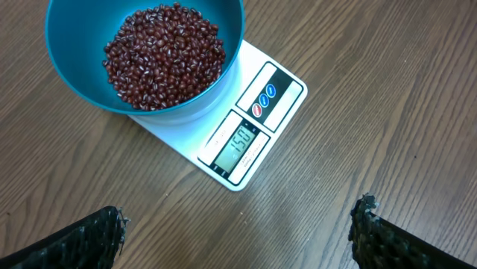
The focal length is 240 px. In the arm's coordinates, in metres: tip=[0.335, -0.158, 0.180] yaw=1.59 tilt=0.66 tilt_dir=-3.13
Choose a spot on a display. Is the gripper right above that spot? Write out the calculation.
Display: at (234, 149)
Where the gripper would land: (237, 198)
Error right in the image ≈ -0.004 m
Error up in the image ≈ 0.053 m
Image right, in the arm's axes = (cos(yaw), sin(yaw)) = (cos(1.59), sin(1.59)) = (-0.019, 1.000)
Image up, in the arm's axes = (-sin(yaw), cos(yaw)) = (-1.000, -0.019)
Move = error right × image right + error up × image up = -0.004 × (-0.019, 1.000) + 0.053 × (-1.000, -0.019) = (-0.053, -0.005) m
New position = tip + move = (0.335, -0.158) + (-0.053, -0.005) = (0.282, -0.163) m
Length of the move = √((-0.053)² + (-0.005)²) = 0.053 m
Lined up (within 0.02 m)? 0.053 ≥ 0.02, so no
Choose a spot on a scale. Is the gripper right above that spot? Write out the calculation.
Scale: at (224, 130)
Where the gripper would land: (237, 198)
Error right in the image ≈ -0.015 m
Error up in the image ≈ 0.073 m
Image right, in the arm's axes = (cos(yaw), sin(yaw)) = (cos(1.59), sin(1.59)) = (-0.019, 1.000)
Image up, in the arm's axes = (-sin(yaw), cos(yaw)) = (-1.000, -0.019)
Move = error right × image right + error up × image up = -0.015 × (-0.019, 1.000) + 0.073 × (-1.000, -0.019) = (-0.073, -0.016) m
New position = tip + move = (0.335, -0.158) + (-0.073, -0.016) = (0.262, -0.174) m
Length of the move = √((-0.073)² + (-0.016)²) = 0.075 m
Lined up (within 0.02 m)? 0.075 ≥ 0.02, so no
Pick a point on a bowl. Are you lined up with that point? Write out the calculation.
Bowl: at (83, 22)
Where the gripper would land: (237, 198)
Error right in the image ≈ -0.150 m
Error up in the image ≈ 0.164 m
Image right, in the arm's axes = (cos(yaw), sin(yaw)) = (cos(1.59), sin(1.59)) = (-0.019, 1.000)
Image up, in the arm's axes = (-sin(yaw), cos(yaw)) = (-1.000, -0.019)
Move = error right × image right + error up × image up = -0.150 × (-0.019, 1.000) + 0.164 × (-1.000, -0.019) = (-0.161, -0.153) m
New position = tip + move = (0.335, -0.158) + (-0.161, -0.153) = (0.174, -0.311) m
Length of the move = √((-0.161)² + (-0.153)²) = 0.222 m
Lined up (within 0.02 m)? 0.222 ≥ 0.02, so no
